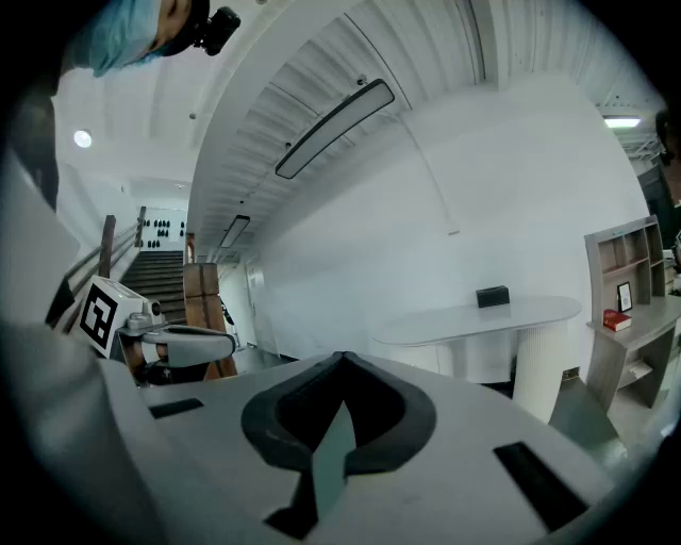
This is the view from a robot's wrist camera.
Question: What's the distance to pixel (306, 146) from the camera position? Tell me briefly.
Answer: The camera is 3.5 feet from pixel (306, 146).

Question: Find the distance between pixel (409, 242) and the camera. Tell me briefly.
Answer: Looks like 4.1 feet.

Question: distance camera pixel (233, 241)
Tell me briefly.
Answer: Close to 8.5 feet.

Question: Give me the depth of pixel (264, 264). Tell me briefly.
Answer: Pixel (264, 264) sits about 9.5 feet away.

